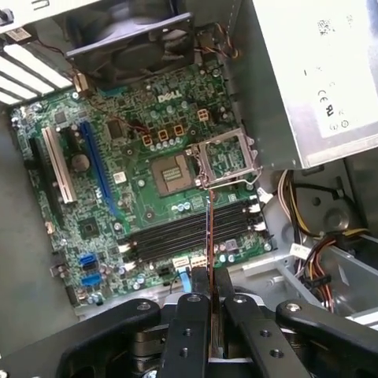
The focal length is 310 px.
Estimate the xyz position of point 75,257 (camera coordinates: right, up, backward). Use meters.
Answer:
(-0.131, -0.080, -0.358)

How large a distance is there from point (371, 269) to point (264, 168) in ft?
0.44

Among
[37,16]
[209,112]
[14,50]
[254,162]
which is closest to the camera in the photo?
[37,16]

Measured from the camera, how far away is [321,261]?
0.34 meters

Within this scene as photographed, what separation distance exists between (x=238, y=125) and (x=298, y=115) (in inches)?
5.86

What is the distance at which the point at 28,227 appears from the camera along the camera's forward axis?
0.33 m

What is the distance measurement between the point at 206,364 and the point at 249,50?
0.23 meters

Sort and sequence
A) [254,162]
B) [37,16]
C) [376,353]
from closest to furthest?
[376,353] < [37,16] < [254,162]

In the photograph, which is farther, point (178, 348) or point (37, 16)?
point (37, 16)

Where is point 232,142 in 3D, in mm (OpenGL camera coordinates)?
(49, 51, -347)

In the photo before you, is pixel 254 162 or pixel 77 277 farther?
pixel 77 277

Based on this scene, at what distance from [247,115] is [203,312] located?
0.26 metres

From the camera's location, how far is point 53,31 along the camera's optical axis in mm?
211

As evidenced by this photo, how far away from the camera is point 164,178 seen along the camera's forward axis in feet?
1.15

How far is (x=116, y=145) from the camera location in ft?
1.15

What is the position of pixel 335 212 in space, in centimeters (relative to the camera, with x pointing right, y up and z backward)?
(17.0, -2.7, -36.0)

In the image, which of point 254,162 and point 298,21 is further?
point 254,162

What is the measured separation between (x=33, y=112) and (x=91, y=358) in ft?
1.08

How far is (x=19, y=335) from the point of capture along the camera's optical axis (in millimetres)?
266

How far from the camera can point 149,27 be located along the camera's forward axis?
206 millimetres

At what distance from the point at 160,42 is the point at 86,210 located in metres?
0.20

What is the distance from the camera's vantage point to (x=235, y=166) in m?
0.35

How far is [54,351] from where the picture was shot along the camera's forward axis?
0.267ft
